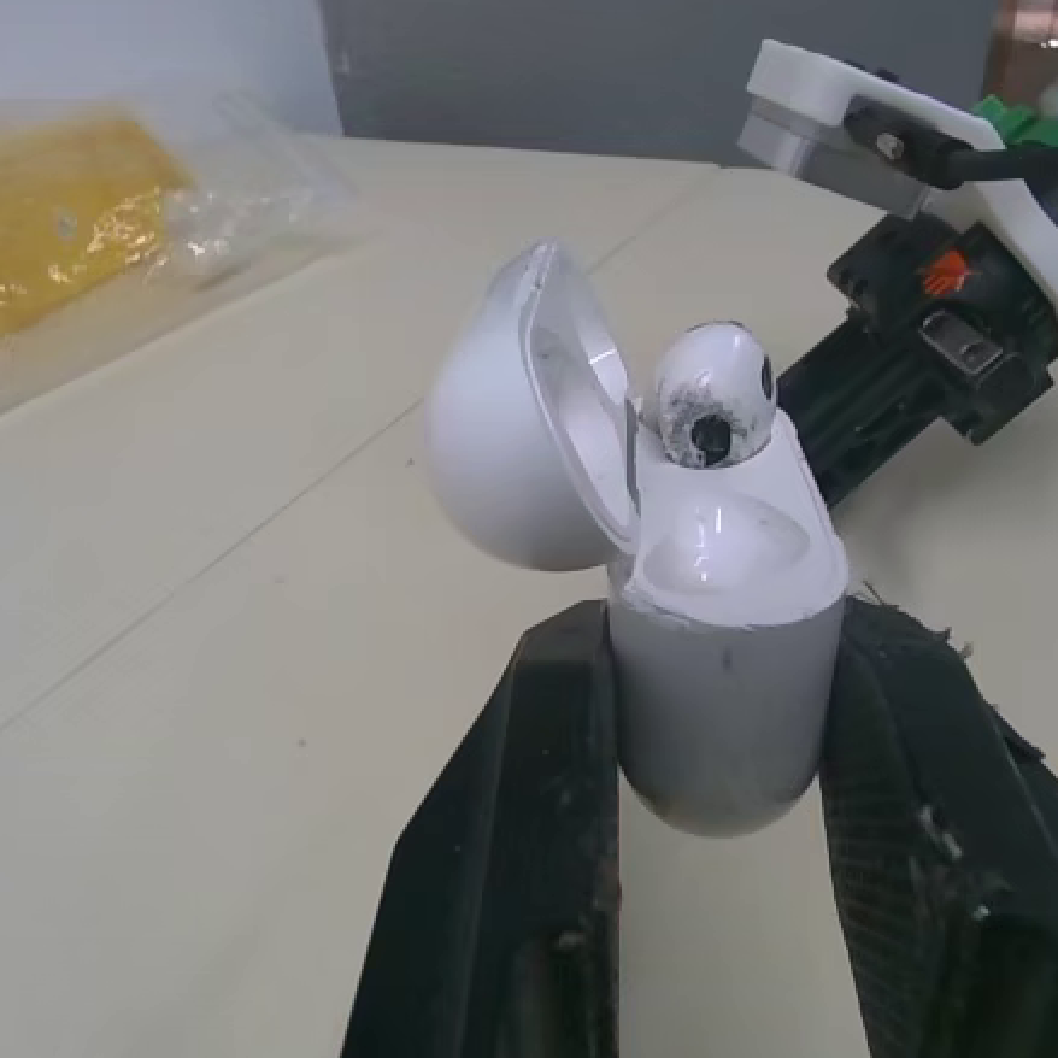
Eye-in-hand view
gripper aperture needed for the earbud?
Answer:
about 1.1 centimeters
